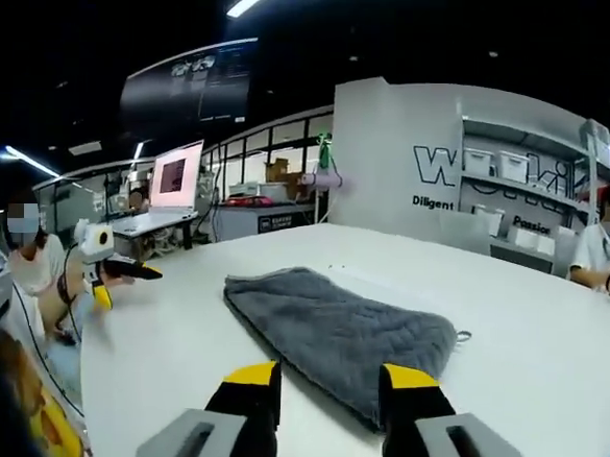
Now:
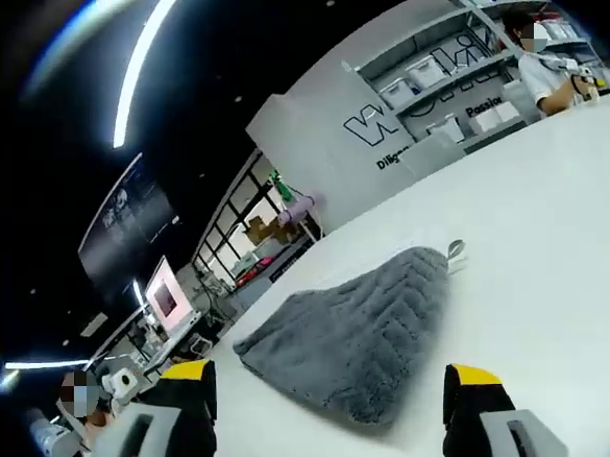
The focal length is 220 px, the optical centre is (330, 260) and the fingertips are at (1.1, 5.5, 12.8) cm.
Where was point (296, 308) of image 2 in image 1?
[309, 286]
